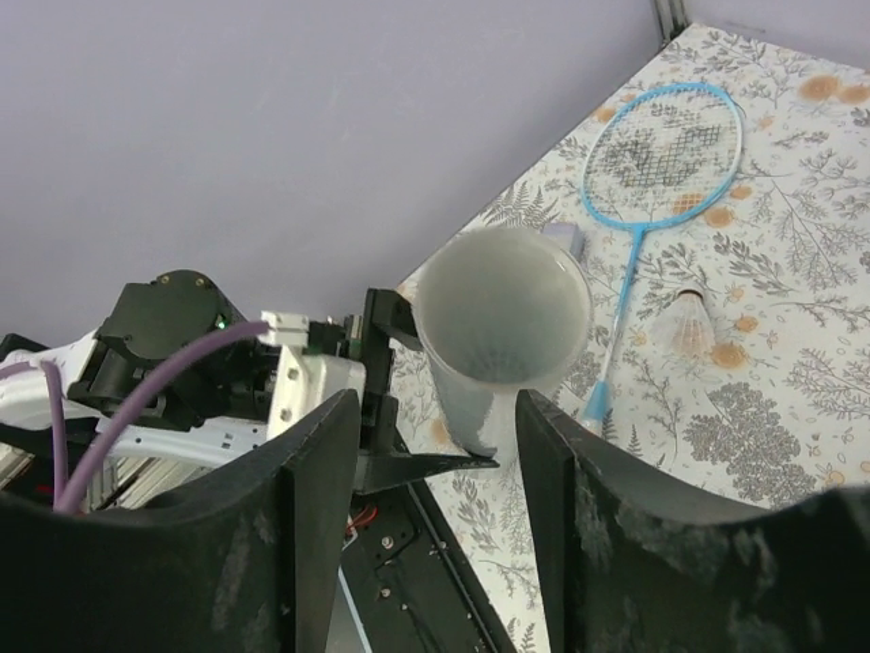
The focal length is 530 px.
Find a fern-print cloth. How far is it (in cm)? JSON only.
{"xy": [763, 422], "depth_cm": 49.4}
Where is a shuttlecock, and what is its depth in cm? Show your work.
Location: (681, 329)
Edge pixels: (650, 335), (708, 316)
Size in the image = √((708 - 650)² + (335 - 316)²) = 61 px
Physical size ≈ 6.3 cm
Distance = focal length × physical size / size in the image = 530 × 6.3 / 61 = 54.7 cm
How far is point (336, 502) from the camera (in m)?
0.117
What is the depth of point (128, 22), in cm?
53.6
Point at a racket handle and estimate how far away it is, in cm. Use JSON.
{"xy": [596, 407], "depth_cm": 56.6}
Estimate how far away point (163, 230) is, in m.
0.680
